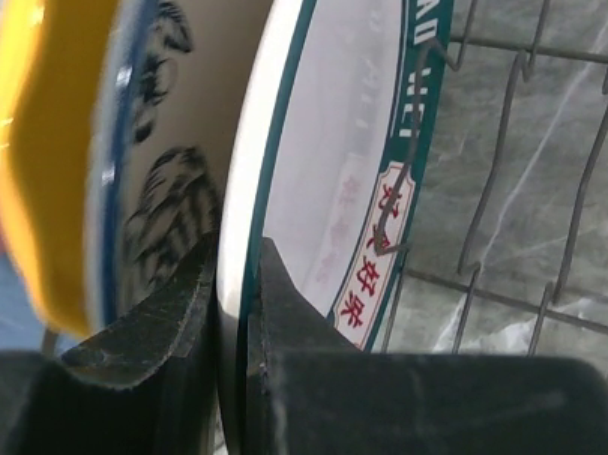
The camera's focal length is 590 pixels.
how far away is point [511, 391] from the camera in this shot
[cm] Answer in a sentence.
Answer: The depth at point [511, 391] is 3.4 cm.
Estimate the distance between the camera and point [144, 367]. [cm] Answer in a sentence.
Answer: The distance from the camera to point [144, 367] comes out to 7.0 cm.
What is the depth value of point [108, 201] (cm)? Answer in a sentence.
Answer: The depth at point [108, 201] is 11.9 cm.
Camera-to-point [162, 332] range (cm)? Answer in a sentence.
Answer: From the viewpoint of this photo, point [162, 332] is 8.6 cm away.
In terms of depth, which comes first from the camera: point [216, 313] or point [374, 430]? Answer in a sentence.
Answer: Looking at point [216, 313] and point [374, 430], what sits nearer the lens is point [374, 430].
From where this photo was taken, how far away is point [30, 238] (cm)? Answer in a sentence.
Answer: Point [30, 238] appears at a camera distance of 14.4 cm.
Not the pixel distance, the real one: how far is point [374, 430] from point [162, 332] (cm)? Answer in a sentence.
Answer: The real-world distance between point [374, 430] and point [162, 332] is approximately 5.8 cm.
